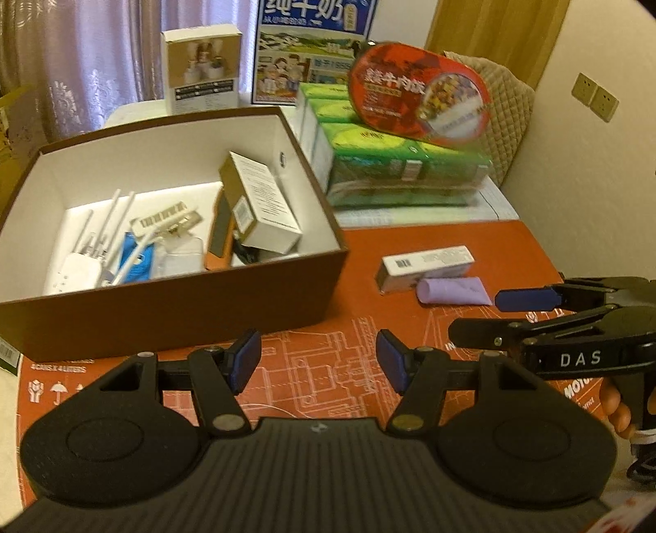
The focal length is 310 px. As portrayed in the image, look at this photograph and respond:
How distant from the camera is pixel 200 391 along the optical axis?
72mm

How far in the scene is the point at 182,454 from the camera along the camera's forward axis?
0.154ft

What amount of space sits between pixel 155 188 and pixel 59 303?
267 millimetres

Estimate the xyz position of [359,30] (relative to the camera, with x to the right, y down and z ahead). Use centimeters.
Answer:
(7.9, -45.6, 47.8)

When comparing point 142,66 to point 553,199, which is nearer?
point 553,199

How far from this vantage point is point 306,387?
268 millimetres

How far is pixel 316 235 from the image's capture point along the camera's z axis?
0.941 ft

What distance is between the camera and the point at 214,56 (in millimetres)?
416

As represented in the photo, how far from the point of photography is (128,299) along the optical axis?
0.183 metres

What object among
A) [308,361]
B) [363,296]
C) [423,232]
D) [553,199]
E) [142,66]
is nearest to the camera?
[308,361]

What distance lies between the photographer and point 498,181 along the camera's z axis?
3.058 feet

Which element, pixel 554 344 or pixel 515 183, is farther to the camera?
pixel 515 183

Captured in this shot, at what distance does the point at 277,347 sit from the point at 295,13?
57.2 cm

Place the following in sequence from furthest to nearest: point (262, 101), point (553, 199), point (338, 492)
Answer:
point (553, 199)
point (262, 101)
point (338, 492)

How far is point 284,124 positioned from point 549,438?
0.369 m

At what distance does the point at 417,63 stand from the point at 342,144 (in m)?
0.158

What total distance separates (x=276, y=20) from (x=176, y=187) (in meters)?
0.376

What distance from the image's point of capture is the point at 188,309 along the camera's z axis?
0.711ft

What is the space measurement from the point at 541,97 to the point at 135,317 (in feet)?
3.992

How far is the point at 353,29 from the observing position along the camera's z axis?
477mm

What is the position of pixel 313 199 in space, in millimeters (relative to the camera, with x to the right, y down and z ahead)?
(-5, -56, 280)

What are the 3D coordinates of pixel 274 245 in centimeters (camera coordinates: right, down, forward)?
(-4.9, -1.6, 33.1)

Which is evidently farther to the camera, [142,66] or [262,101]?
[142,66]
